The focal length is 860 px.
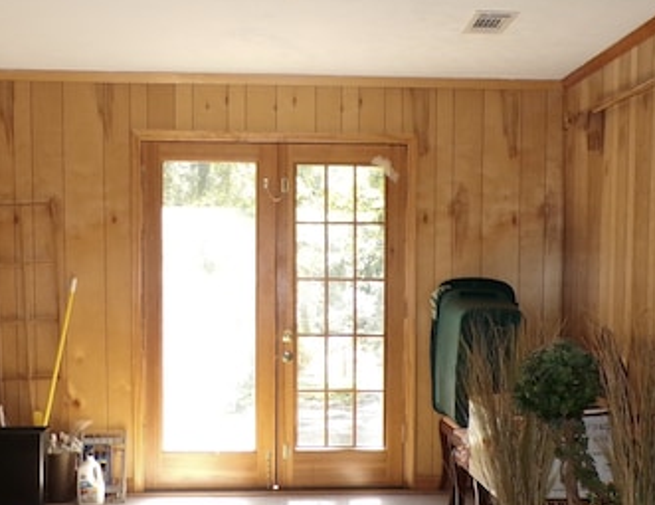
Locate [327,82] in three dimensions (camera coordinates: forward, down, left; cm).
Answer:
(544, -105, 0)

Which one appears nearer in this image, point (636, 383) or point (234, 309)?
point (636, 383)

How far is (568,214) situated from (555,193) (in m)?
0.18

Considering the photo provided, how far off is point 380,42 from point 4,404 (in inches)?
124

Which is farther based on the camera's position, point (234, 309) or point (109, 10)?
point (234, 309)

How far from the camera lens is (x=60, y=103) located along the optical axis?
5378mm

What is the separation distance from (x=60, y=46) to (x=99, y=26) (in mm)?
503

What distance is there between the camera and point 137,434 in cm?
531

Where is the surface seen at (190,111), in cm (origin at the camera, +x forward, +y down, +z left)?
(540, -87, 85)

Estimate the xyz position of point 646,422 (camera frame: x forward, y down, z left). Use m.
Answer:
(2.34, 0.47, -0.88)

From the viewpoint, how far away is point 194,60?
5056 millimetres

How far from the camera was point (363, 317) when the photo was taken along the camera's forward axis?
547cm

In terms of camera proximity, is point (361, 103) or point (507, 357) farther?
point (361, 103)

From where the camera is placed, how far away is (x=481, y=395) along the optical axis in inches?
121

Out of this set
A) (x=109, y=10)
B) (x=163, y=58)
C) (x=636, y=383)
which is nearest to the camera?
(x=636, y=383)

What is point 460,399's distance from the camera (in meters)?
4.40

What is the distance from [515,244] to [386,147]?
103cm

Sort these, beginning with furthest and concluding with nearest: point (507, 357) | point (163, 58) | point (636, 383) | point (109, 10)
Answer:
point (163, 58) → point (109, 10) → point (507, 357) → point (636, 383)

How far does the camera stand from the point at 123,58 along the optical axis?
5019 millimetres

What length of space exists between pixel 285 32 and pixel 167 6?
672 mm

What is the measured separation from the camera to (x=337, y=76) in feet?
17.7

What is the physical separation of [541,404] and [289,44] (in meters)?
2.70

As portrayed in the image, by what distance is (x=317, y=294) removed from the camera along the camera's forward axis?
5.44 m
